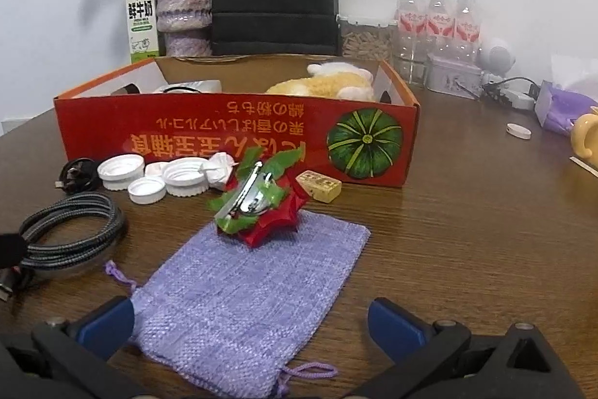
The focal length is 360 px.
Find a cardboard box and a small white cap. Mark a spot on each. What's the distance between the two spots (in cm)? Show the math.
Cardboard box: pixel (355, 142), depth ~ 26.4 cm
Small white cap: pixel (145, 191), depth ~ 27.5 cm
Difference across the image ~ 16.6 cm
Depth difference = 27.5 - 26.4 = 1.1 cm
Straight-line distance = sqrt(difference across the image**2 + depth difference**2) = sqrt(16.6**2 + 1.1**2) = 16.6 cm
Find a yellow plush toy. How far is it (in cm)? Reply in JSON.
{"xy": [344, 81], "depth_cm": 27.5}
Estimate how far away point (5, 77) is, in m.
1.031
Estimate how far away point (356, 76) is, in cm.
27.9
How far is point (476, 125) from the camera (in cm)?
43.4
